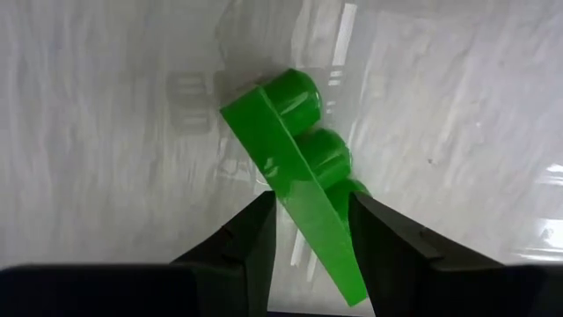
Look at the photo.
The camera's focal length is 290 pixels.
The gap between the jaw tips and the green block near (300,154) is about 1 inch.
